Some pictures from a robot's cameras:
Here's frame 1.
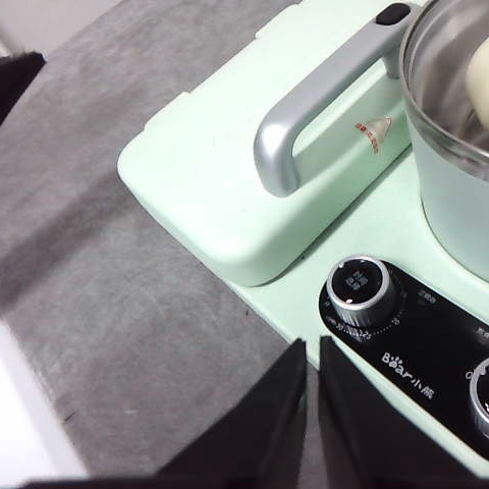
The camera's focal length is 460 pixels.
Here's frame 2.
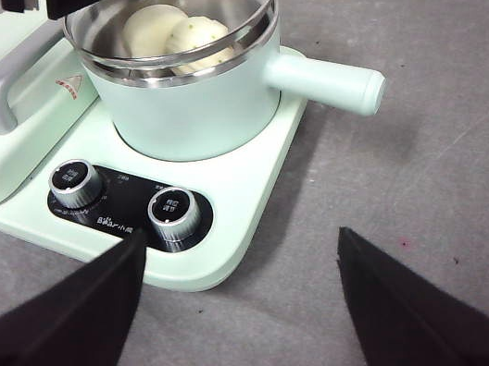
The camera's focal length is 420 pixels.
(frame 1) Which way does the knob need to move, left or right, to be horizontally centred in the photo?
Left.
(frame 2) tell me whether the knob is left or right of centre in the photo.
Left.
